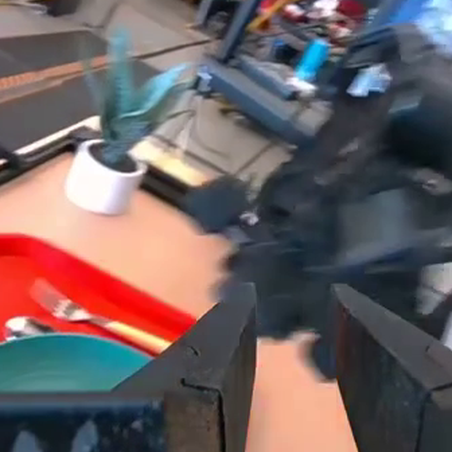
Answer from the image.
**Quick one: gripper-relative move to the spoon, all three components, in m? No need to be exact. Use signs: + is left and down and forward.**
0.26, 0.20, 0.30

